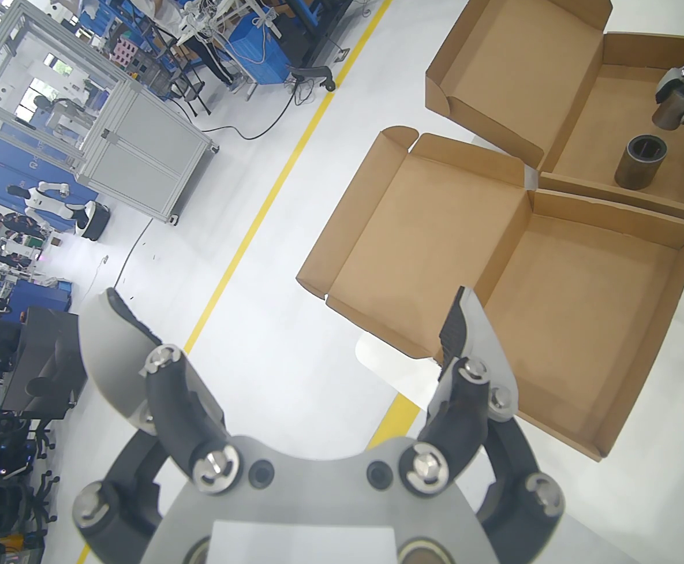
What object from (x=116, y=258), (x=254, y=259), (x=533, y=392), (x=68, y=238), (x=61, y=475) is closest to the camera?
(x=533, y=392)

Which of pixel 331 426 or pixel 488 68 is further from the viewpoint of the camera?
pixel 331 426

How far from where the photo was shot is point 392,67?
159.8 cm

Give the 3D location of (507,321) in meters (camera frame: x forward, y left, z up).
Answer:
(0.453, -0.261, -0.062)

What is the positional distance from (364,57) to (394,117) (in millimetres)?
669

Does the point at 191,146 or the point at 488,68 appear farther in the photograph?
the point at 191,146

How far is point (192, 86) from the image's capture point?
8.587ft

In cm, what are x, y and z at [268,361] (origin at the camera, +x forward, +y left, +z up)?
(138.4, 37.8, -40.6)

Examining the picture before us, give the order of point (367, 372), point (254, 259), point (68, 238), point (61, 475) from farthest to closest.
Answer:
point (68, 238) > point (61, 475) > point (254, 259) > point (367, 372)

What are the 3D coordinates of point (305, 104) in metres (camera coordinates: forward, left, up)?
(1.903, 0.255, 1.267)

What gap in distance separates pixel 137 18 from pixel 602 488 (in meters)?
4.05

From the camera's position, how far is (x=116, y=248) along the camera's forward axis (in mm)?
2722

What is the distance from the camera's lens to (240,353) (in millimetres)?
1490

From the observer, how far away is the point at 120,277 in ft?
8.08

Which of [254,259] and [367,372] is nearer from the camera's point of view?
[367,372]

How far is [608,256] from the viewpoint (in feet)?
1.38

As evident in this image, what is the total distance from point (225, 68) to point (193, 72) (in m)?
0.83

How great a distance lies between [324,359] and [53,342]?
231.7 cm

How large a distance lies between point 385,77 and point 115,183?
2.05 metres

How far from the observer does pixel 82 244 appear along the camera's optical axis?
331.4 cm

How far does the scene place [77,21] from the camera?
87.16 inches

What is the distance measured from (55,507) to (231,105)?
388.6 centimetres

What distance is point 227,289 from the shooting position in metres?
1.71
